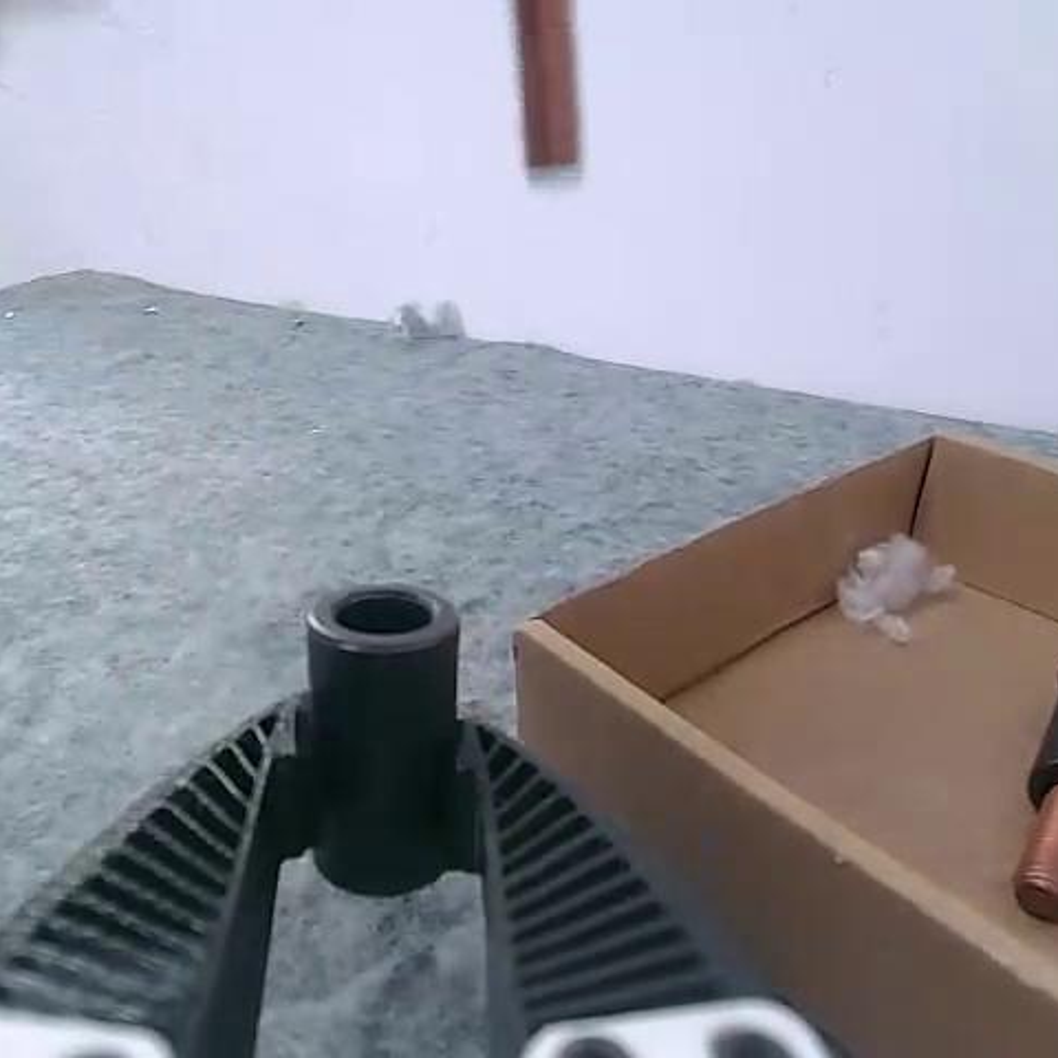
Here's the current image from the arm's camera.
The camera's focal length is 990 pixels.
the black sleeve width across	1.8 cm
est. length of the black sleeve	3.7 cm
